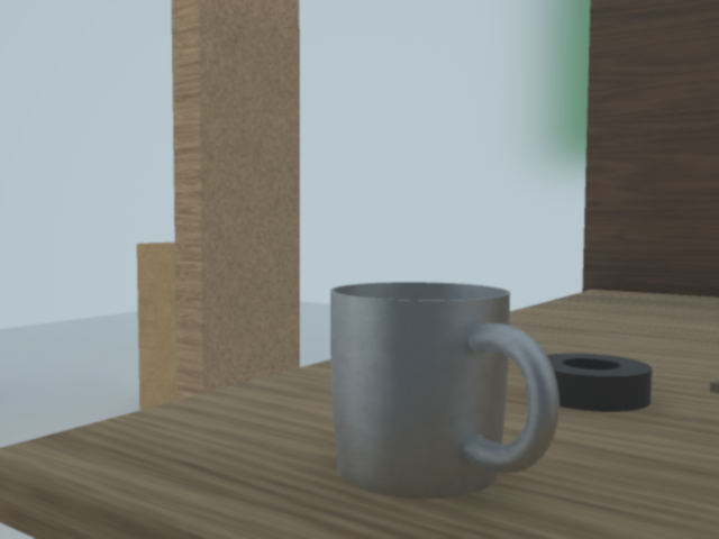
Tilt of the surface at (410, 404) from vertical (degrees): 2
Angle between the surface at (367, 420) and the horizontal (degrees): 87
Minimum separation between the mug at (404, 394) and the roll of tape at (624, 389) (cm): 9.3
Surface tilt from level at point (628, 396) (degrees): 90
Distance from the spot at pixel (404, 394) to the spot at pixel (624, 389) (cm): 17.4
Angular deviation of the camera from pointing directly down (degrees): 86
